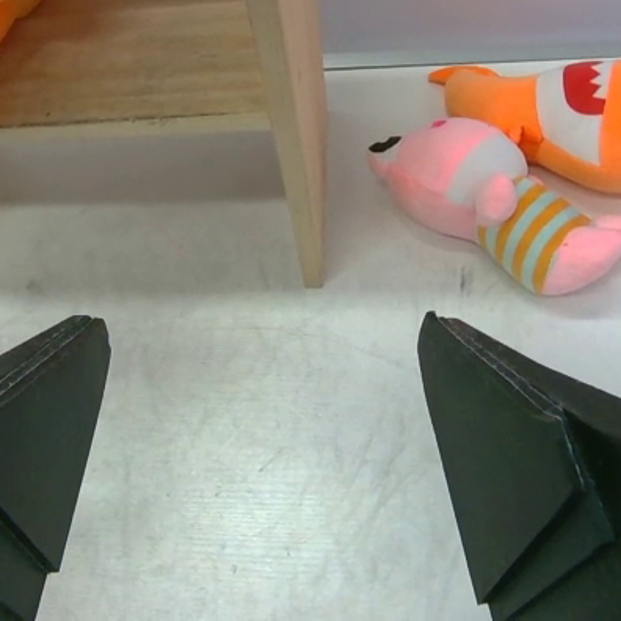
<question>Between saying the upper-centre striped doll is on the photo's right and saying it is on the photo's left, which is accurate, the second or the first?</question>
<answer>the first</answer>
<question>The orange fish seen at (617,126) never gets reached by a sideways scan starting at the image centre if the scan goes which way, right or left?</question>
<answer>left</answer>
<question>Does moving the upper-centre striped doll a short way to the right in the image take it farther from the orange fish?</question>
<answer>no</answer>
